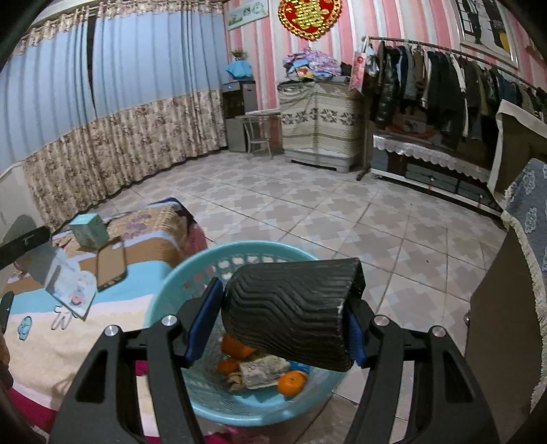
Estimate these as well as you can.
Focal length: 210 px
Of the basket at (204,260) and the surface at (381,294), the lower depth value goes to the basket at (204,260).
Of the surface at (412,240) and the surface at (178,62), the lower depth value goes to the surface at (412,240).
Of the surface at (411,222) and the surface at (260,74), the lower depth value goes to the surface at (411,222).
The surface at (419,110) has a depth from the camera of 4.4 ft.
